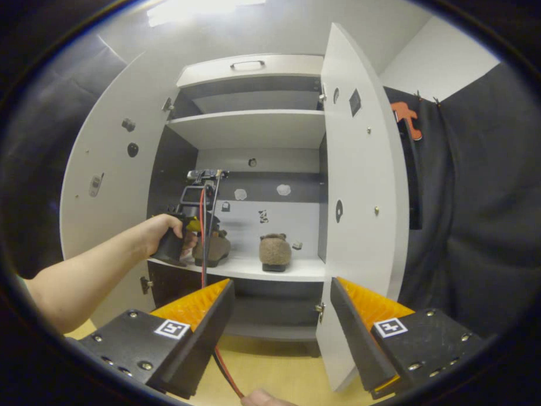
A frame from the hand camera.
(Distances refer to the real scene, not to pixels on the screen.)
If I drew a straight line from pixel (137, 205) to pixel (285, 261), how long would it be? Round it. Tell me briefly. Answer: Roughly 40 centimeters in a straight line.
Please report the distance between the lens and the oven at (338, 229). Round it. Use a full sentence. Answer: This image doesn't seem to have an oven in it.
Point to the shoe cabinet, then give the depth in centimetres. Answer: (251, 129), 55 centimeters
